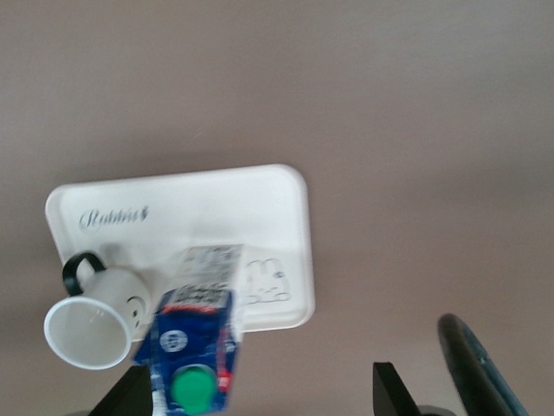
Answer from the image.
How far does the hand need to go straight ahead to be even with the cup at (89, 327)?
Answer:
11.8 inches
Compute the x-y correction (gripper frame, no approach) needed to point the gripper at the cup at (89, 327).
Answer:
9.3 inches left; 3.8 inches down
